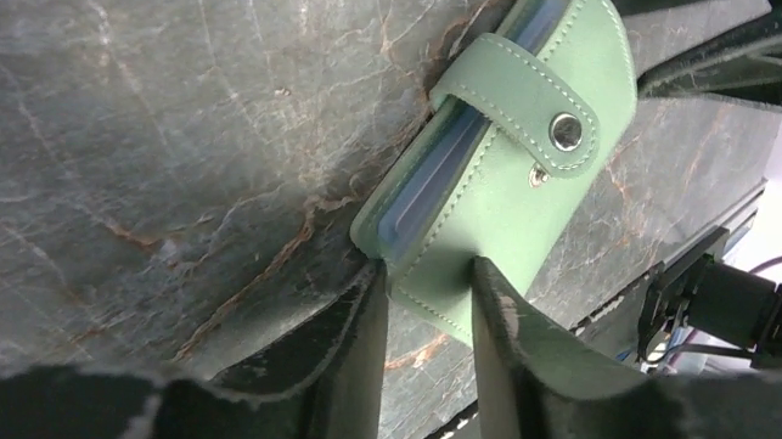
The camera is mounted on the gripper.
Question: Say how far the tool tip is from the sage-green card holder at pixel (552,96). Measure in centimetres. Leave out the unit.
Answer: 5.8

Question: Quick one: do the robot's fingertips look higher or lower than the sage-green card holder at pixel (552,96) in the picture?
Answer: lower

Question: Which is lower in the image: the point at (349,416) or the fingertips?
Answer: the point at (349,416)

